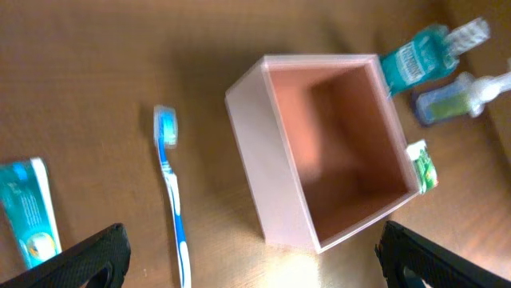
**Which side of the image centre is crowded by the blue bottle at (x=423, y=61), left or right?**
right

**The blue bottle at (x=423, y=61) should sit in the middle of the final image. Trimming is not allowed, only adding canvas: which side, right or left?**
right

